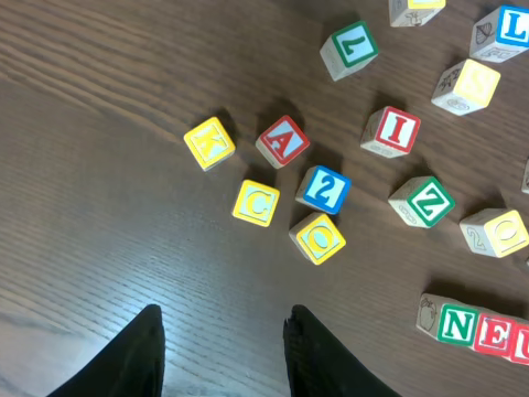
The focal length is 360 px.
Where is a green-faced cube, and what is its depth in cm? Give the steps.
Position in the image: (349, 50)
Edge pixels: (339, 31), (358, 70)
Size in the image = √((358 - 339)² + (70 - 31)²) = 43 px
Real size ≈ 3.3 cm
Distance from the camera = focal length × real size / size in the image = 360 × 3.3 / 43 = 27.6 cm
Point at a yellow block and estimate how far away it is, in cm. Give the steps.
Position in the image: (208, 141)
Edge pixels: (199, 126), (220, 160)
Size in the image = √((220 - 199)² + (160 - 126)²) = 40 px
Real size ≈ 3.0 cm
Distance from the camera = focal length × real size / size in the image = 360 × 3.0 / 40 = 27.0 cm
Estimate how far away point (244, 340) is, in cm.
30.4
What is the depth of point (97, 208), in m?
0.30
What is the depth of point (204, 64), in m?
0.30
